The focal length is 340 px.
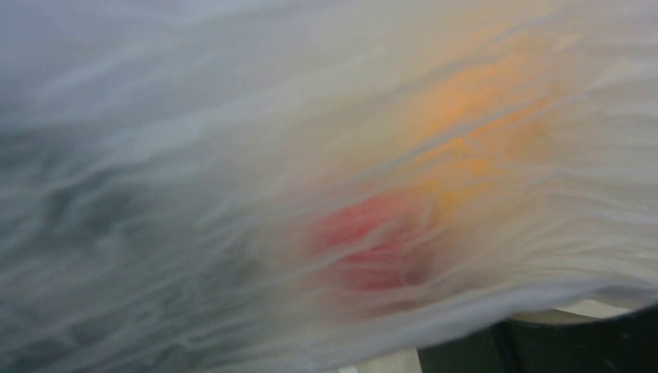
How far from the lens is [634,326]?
0.122 ft

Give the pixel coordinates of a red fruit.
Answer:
[372,249]
